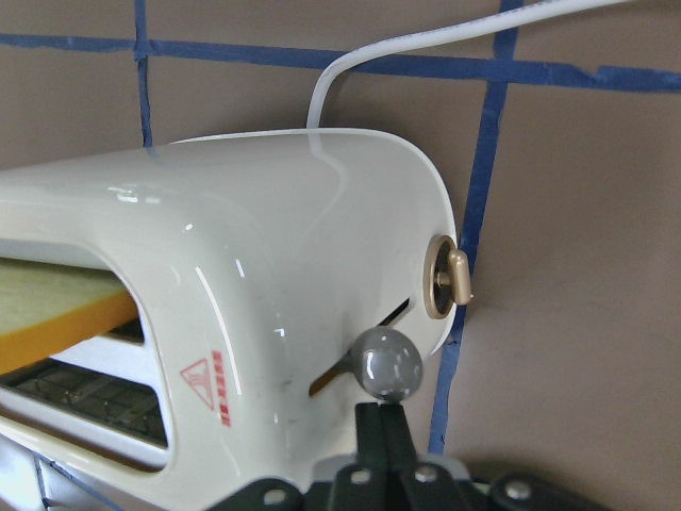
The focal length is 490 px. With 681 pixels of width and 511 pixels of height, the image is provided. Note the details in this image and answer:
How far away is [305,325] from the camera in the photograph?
0.500 ft

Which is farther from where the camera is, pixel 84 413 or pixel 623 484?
pixel 623 484

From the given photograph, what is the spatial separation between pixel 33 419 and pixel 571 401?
10.45 inches

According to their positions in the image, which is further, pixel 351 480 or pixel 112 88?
pixel 112 88

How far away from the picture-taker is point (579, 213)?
9.23 inches

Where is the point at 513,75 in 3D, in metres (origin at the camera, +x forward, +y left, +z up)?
(0.231, -0.080, 0.084)

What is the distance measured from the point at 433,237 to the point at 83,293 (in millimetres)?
148

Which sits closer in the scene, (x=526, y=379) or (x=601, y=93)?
(x=601, y=93)

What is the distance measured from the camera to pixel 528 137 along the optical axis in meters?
0.24

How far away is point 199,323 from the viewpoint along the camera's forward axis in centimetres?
14.1

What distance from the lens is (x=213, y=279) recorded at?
138mm

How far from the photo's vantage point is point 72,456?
0.20 metres

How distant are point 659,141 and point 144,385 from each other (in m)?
0.24

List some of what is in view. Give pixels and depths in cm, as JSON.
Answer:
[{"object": "grey lever knob", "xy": [386, 365], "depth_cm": 15.6}]

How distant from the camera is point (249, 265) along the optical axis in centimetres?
14.2

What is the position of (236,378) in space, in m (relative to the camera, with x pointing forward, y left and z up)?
(0.141, 0.030, -0.035)

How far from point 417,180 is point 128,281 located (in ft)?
0.44

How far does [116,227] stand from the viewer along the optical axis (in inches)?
5.79
